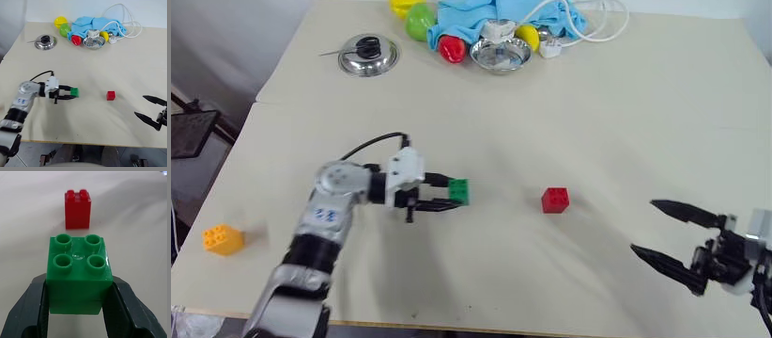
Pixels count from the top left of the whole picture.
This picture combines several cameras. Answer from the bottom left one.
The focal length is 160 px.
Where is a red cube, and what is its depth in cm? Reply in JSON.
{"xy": [77, 208], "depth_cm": 20.7}
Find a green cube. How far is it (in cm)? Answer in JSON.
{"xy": [79, 277], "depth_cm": 7.8}
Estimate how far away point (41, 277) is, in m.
0.086
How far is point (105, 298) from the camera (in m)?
0.085
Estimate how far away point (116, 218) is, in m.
0.237
